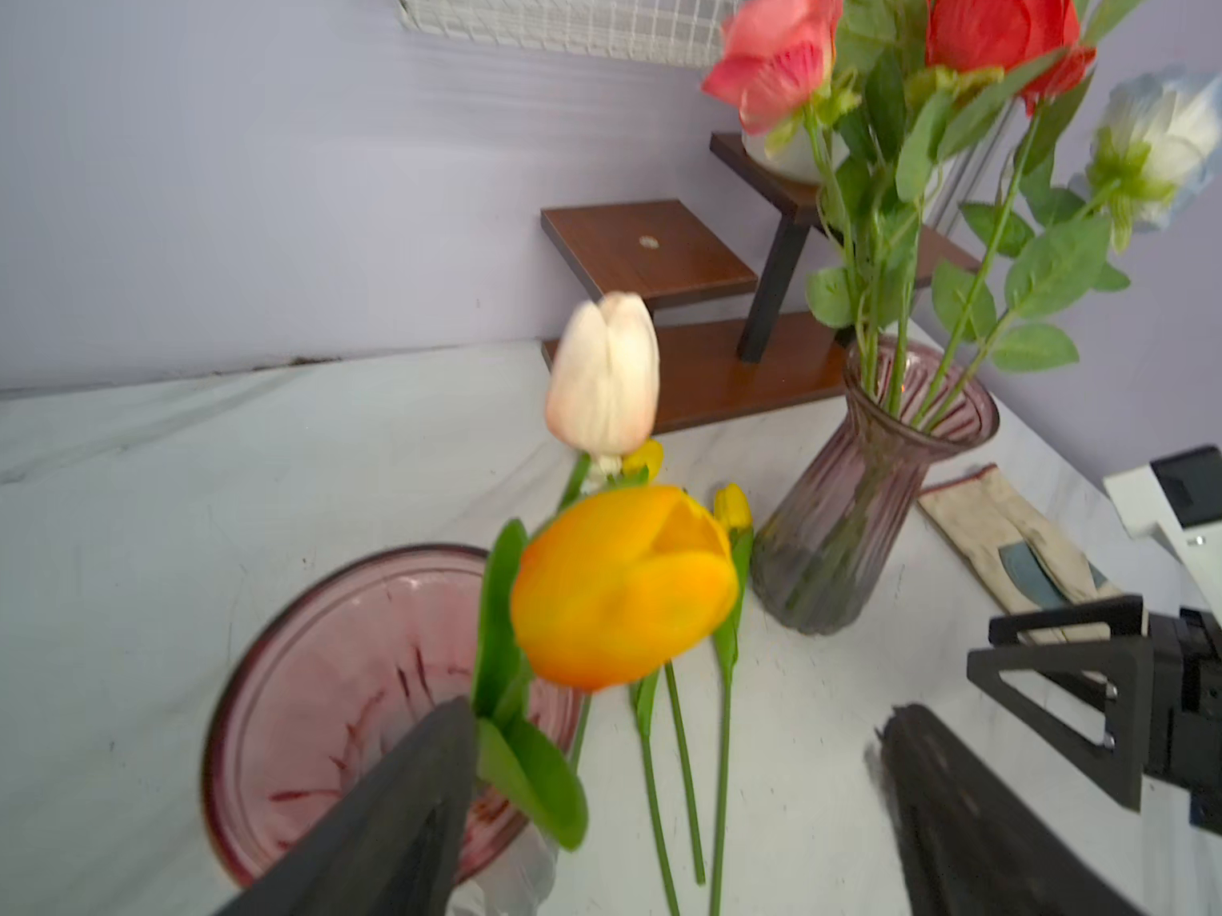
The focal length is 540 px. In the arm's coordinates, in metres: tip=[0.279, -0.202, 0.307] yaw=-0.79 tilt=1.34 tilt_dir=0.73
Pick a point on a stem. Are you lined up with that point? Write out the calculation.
Stem: pixel (697, 850)
Where the gripper would land if it went straight down: below the picture
Offset right in the picture ≈ 0.065 m
Offset up in the picture ≈ 0.054 m
Picture right, in the arm's axes = (cos(yaw), sin(yaw)) = (cos(-0.79), sin(-0.79)) = (0.704, -0.710)
Picture up, in the arm's axes = (-sin(yaw), cos(yaw)) = (0.710, 0.704)
Move = offset right × picture right + offset up × picture up = 0.065 × (0.704, -0.710) + 0.054 × (0.710, 0.704) = (0.084, -0.008) m
New position = tip + move = (0.279, -0.202) + (0.084, -0.008) = (0.363, -0.210) m
Length of the move = √(0.084² + (-0.008)²) = 0.084 m
Lined up (within 0.02 m)? 0.084 ≥ 0.02, so no
